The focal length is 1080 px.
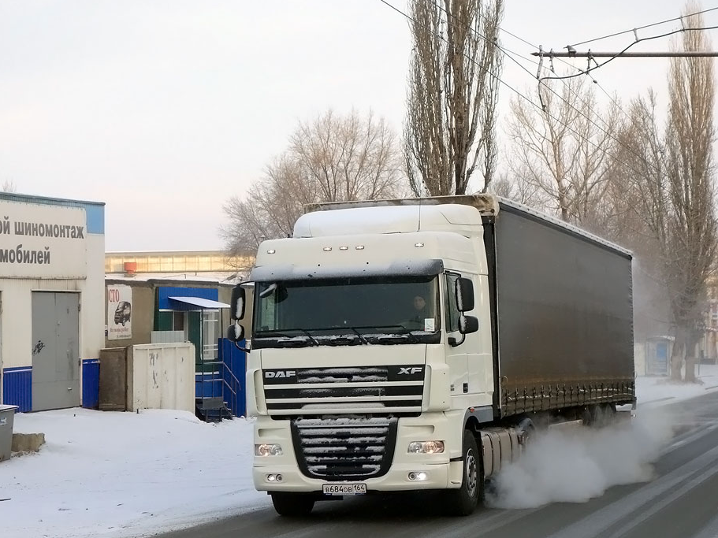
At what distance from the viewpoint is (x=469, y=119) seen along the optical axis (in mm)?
29301

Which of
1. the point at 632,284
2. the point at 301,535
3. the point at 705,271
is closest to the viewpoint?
the point at 301,535

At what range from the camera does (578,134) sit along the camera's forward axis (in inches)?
2318

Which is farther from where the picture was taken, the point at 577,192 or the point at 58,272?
the point at 577,192

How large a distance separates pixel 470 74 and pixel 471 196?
16842 mm

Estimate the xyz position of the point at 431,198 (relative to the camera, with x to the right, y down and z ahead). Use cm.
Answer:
(91, -89, 1351)

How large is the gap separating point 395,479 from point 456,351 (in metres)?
1.61

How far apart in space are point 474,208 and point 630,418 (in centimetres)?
952

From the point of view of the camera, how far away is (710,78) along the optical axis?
56.9m

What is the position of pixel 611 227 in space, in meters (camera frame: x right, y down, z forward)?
(14.08, -2.33, 60.11)

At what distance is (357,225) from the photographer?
516 inches

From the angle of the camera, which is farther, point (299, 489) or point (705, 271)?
point (705, 271)

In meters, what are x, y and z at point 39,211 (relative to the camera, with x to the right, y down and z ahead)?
(-6.83, -1.23, 23.01)

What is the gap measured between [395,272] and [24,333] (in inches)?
506

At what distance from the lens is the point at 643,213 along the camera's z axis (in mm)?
57678

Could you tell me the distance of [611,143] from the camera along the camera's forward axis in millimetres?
58412

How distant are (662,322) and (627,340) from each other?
43531 millimetres

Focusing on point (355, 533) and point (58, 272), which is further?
point (58, 272)

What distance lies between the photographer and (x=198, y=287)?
30.1 meters

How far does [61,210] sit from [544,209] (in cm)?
4058

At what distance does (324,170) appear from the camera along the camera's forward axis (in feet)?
237

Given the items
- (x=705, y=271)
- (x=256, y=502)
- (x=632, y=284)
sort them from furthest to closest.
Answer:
(x=705, y=271)
(x=632, y=284)
(x=256, y=502)

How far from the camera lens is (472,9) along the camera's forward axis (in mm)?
29736
